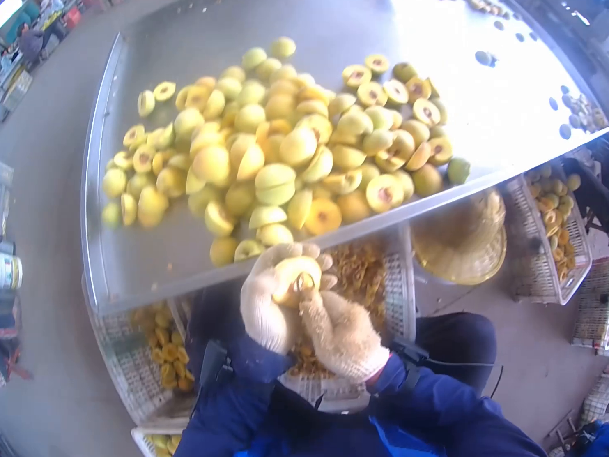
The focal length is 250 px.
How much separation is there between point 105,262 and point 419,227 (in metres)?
0.745

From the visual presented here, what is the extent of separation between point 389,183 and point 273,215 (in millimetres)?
206

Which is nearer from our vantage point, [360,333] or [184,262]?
[360,333]

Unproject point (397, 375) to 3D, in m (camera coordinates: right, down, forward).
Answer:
(0.122, 0.195, 0.278)

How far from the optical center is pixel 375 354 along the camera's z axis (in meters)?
0.286

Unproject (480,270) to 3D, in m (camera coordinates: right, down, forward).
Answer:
(0.449, 0.109, 0.530)

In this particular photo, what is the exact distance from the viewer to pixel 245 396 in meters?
0.283

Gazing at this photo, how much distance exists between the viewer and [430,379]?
0.278m

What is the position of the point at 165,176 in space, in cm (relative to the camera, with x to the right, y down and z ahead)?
(-25.9, -9.5, 41.3)

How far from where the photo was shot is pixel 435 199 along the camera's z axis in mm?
406

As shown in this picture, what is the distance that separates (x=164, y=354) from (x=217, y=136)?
0.773 m

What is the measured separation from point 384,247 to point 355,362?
481mm

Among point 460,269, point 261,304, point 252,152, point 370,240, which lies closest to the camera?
point 261,304

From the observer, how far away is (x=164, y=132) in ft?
1.384

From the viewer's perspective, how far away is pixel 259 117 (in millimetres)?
425

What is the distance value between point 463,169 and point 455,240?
7.43 inches

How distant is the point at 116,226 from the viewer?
459 mm

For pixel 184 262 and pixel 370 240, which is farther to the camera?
pixel 370 240

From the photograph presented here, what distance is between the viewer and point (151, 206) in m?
0.436

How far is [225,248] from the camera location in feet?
1.381

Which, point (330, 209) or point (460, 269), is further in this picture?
point (460, 269)

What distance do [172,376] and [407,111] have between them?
1124mm

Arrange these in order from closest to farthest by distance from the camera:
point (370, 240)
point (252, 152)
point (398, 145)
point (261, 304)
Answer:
point (261, 304)
point (252, 152)
point (398, 145)
point (370, 240)
